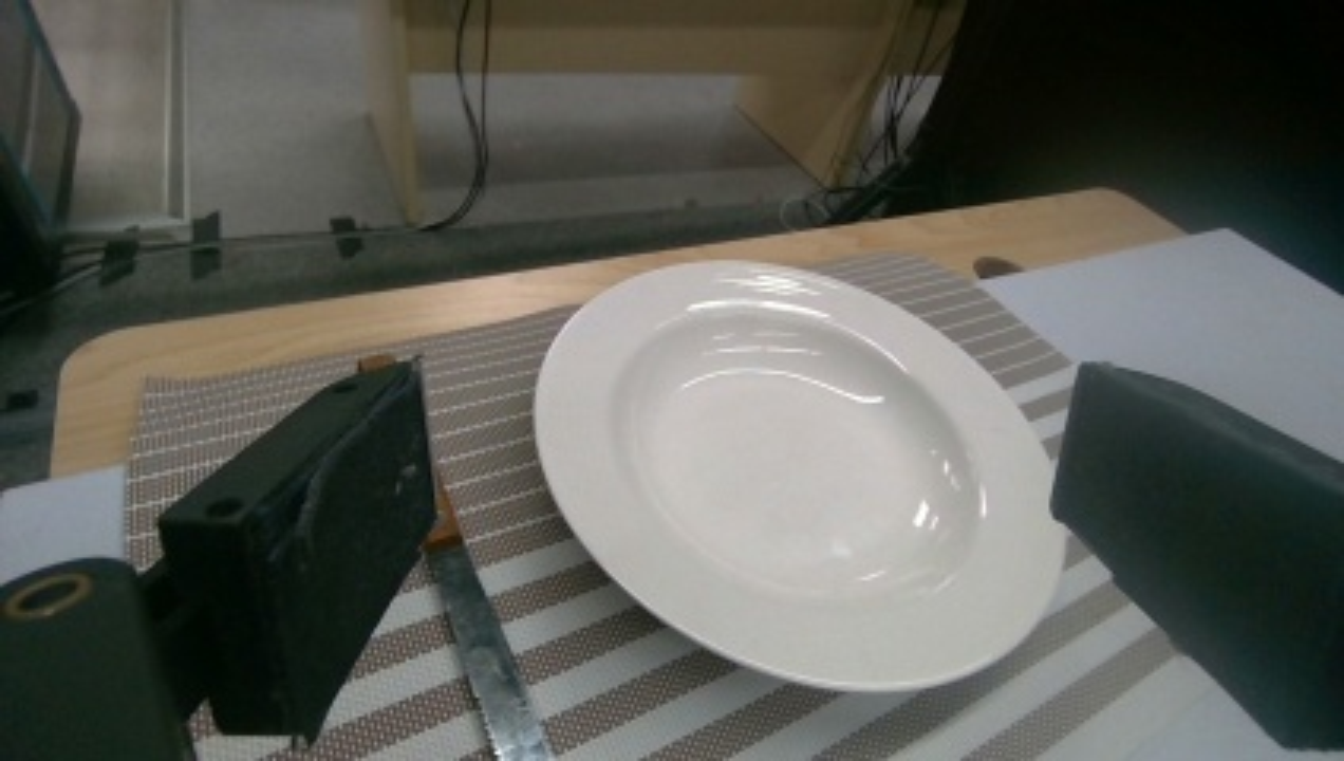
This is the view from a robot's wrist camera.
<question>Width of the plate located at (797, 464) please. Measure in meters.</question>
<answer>0.203</answer>
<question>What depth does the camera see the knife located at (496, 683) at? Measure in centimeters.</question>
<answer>21.3</answer>
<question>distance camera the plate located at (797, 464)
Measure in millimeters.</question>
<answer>294</answer>
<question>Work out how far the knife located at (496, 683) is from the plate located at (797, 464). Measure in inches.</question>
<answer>5.8</answer>
